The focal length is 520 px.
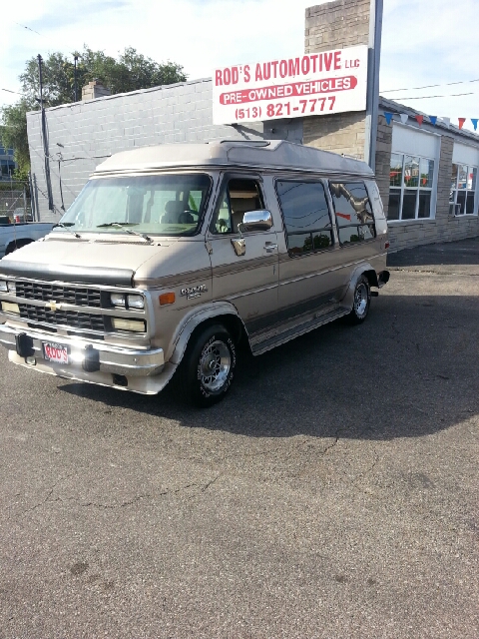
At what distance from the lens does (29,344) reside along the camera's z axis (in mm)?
4680

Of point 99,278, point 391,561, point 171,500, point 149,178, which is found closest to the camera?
point 391,561

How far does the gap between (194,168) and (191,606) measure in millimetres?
3704

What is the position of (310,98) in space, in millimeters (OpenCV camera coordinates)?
(1786, -5532, 12945)

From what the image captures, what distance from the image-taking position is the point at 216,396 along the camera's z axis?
4906 millimetres

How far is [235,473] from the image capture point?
3.74 m

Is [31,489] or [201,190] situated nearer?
[31,489]

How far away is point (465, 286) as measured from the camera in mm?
11352

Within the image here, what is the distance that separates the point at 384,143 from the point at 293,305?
9.55 meters

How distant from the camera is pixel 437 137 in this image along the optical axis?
59.8ft

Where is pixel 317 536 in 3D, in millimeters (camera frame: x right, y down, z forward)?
(460, 1275, 3039)

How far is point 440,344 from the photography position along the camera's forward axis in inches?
274

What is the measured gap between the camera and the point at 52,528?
3.14m

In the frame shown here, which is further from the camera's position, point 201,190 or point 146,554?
point 201,190

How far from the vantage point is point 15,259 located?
4859 mm

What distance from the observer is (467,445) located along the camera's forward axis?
13.5 feet

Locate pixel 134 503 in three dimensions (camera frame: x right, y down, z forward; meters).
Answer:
(-0.69, 1.21, 3.39)

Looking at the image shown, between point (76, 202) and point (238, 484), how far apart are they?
3650 millimetres

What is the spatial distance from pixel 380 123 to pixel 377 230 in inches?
260

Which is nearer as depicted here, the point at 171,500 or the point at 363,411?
the point at 171,500

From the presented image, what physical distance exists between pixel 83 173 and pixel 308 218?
14421 millimetres

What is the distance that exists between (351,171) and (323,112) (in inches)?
237

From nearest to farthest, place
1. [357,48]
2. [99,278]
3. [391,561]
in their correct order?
[391,561], [99,278], [357,48]
